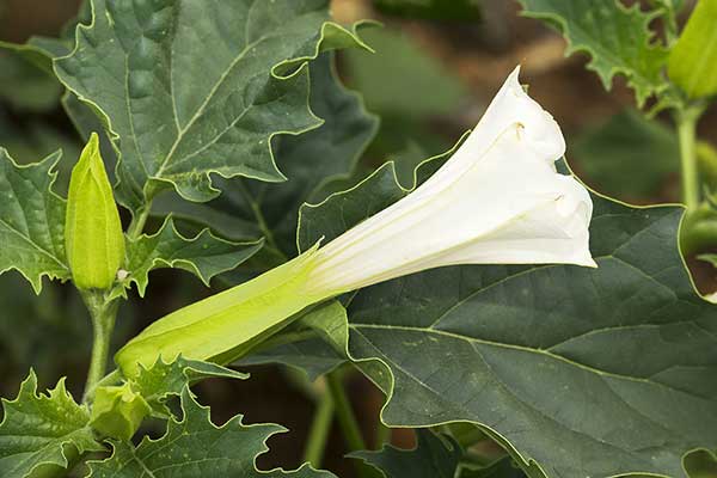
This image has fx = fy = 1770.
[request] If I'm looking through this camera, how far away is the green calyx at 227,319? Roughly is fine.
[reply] The depth is 0.28 metres.
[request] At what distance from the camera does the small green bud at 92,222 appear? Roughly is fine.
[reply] About 0.29 metres.
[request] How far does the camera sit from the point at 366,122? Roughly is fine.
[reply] About 0.37 metres from the camera.
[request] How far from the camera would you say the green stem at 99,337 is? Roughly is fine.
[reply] The camera is 0.29 metres from the green stem at 99,337.
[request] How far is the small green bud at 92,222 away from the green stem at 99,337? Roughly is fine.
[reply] Roughly 0.02 metres.
